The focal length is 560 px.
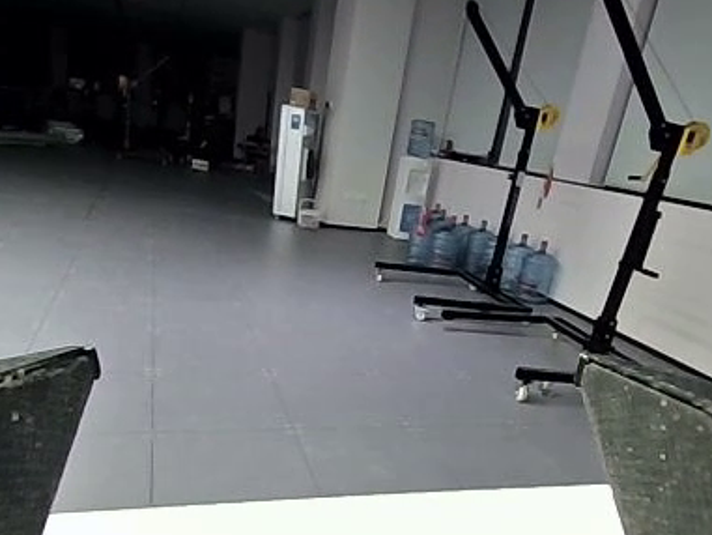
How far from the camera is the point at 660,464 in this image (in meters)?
0.072

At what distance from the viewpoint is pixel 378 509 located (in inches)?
20.17

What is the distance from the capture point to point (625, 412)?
8.1 centimetres

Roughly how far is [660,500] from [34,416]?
0.085m

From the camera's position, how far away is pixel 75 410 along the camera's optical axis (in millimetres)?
89

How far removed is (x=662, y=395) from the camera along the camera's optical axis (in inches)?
2.85

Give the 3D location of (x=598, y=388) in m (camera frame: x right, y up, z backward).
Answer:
(0.039, -0.020, -0.090)

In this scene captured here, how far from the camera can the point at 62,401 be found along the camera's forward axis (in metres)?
0.085

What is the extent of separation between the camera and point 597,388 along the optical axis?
0.296 ft

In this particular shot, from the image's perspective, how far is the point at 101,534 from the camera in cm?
43.5

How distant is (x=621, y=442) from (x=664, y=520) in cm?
1.3

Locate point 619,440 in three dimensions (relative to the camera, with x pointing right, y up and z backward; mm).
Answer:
(39, -26, -82)

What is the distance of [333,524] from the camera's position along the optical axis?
483mm

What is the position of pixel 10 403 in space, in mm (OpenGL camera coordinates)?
(-44, -17, -72)
